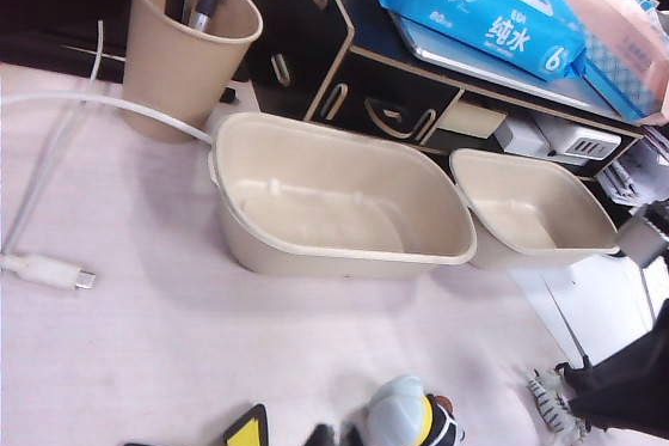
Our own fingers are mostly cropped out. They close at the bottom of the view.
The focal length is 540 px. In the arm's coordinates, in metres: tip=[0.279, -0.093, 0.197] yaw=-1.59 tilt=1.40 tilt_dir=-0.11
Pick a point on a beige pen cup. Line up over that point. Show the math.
Beige pen cup: pixel (179, 67)
Going straight down, the gripper lands: below the picture
Offset right in the picture ≈ -0.081 m
Offset up in the picture ≈ 0.250 m
Picture right, in the arm's axes = (cos(yaw), sin(yaw)) = (cos(-1.59), sin(-1.59)) = (-0.019, -1.000)
Picture up, in the arm's axes = (-sin(yaw), cos(yaw)) = (1.000, -0.019)
Move = offset right × picture right + offset up × picture up = -0.081 × (-0.019, -1.000) + 0.250 × (1.000, -0.019) = (0.252, 0.076) m
Target = tip + move = (0.279, -0.093) + (0.252, 0.076) = (0.531, -0.017) m
Distance to move = √(0.252² + 0.076²) = 0.263 m
Lined up before moving (within 0.02 m)? 0.263 ≥ 0.02, so no
